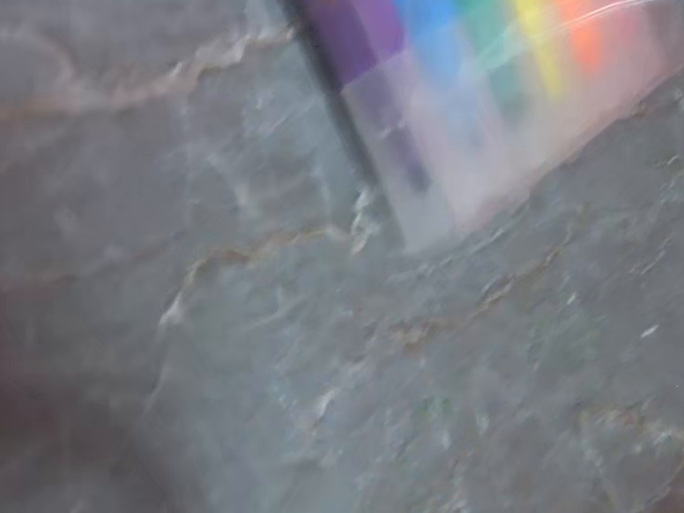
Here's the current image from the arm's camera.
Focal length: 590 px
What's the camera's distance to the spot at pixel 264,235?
~12.4 cm.
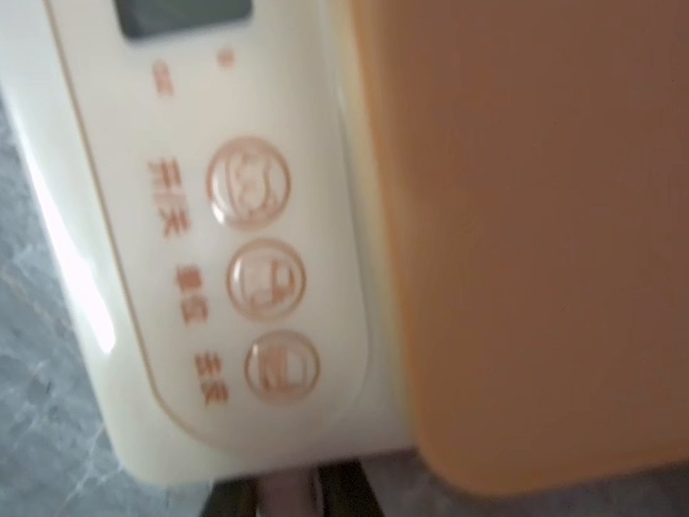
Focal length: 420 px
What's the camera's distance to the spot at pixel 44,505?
~9.6 cm.
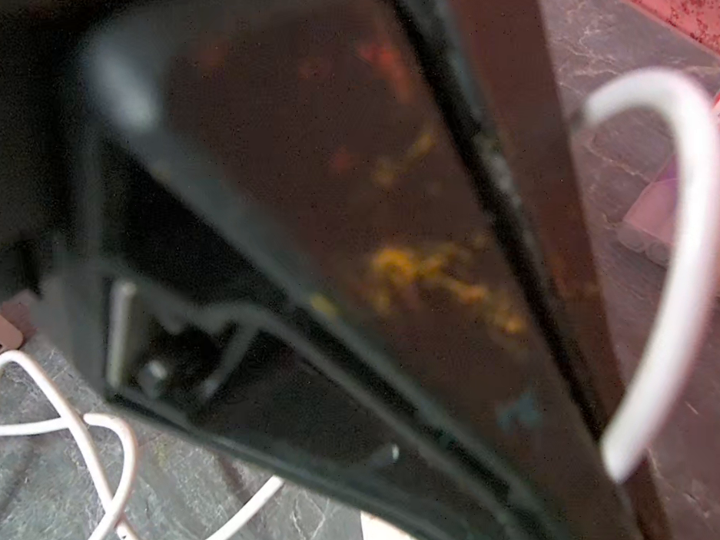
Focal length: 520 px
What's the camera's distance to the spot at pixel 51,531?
~22.6 cm.
